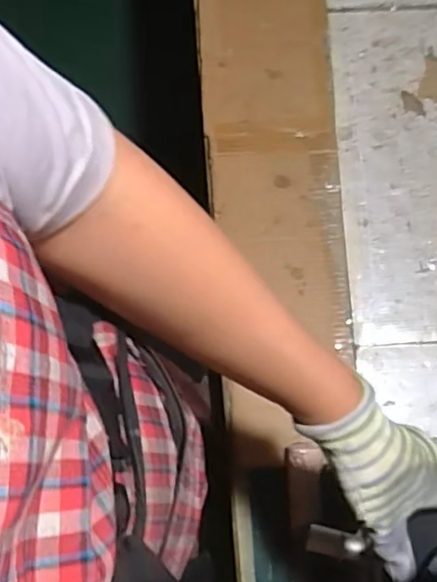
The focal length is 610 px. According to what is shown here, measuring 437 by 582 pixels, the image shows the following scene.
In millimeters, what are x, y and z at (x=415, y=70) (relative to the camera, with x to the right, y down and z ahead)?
(242, -267, 749)

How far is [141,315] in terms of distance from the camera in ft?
1.22

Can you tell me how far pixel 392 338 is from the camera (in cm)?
65.2

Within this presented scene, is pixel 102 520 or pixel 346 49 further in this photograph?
pixel 346 49

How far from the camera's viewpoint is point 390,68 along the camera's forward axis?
75.1 cm

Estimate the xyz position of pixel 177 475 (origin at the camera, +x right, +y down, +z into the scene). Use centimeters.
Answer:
(-2.5, 11.7, 38.4)

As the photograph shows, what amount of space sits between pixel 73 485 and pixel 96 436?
3.2cm

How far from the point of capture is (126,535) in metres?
0.34

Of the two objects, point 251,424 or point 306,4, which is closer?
point 251,424

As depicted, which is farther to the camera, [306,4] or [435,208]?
[306,4]

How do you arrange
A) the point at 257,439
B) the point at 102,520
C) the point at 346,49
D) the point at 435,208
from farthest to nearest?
the point at 346,49, the point at 435,208, the point at 257,439, the point at 102,520

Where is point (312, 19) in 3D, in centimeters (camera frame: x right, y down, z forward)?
(11.8, -33.1, 77.1)

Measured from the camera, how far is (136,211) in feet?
1.08

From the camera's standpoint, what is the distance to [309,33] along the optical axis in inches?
30.00

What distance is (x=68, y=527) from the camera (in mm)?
244

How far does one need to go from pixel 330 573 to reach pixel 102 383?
368 millimetres

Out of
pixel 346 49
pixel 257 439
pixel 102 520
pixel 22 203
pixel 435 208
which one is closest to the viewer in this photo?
pixel 102 520

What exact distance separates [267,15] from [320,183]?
23.1cm

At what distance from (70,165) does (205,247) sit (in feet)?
0.27

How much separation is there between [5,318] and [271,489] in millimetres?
465

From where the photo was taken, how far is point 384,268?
68.0 centimetres

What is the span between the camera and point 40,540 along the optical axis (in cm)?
23.9

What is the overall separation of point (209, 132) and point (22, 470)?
597mm
